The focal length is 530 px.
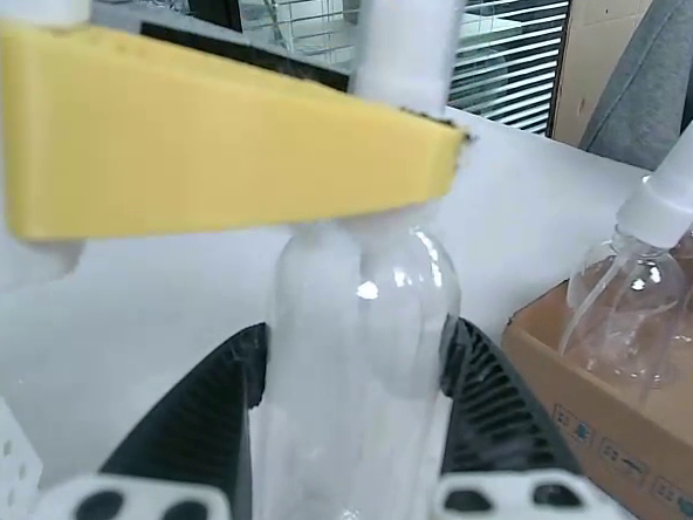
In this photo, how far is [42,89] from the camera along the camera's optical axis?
0.205ft

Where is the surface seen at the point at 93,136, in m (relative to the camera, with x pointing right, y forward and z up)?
(-0.031, 0.067, 0.015)

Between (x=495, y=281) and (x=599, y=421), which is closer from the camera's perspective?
(x=599, y=421)

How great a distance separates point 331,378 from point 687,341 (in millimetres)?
291

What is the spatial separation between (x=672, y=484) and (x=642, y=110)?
1.334ft

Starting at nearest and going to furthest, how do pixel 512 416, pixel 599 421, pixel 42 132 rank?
pixel 42 132, pixel 512 416, pixel 599 421

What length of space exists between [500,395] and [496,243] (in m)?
0.320

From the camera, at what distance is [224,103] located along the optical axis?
0.073 m

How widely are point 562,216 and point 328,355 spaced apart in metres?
0.377

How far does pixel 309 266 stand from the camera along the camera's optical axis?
0.111 metres

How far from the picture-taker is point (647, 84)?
1.609ft

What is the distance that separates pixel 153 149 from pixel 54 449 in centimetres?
25.7

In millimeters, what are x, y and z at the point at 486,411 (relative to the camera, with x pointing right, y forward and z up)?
(26, 98, -28)

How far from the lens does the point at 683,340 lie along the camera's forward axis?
319 millimetres

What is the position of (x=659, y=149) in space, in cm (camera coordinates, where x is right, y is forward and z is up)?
(30.7, 50.9, 10.8)

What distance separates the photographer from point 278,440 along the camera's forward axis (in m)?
0.128

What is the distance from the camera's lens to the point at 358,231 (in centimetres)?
10.7

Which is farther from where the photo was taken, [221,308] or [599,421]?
[221,308]

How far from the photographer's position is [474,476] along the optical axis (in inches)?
3.26

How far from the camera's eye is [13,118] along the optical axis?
0.063m

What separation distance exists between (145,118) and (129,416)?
254mm

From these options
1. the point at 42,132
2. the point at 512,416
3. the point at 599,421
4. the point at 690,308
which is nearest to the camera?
the point at 42,132

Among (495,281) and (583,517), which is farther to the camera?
(495,281)
